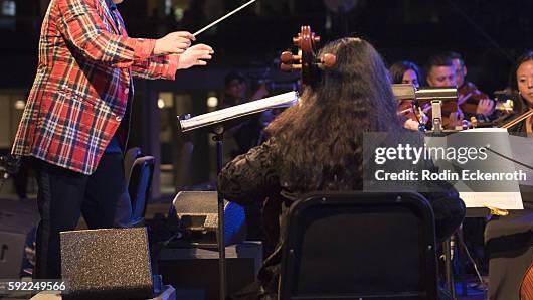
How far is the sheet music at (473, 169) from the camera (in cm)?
555.9
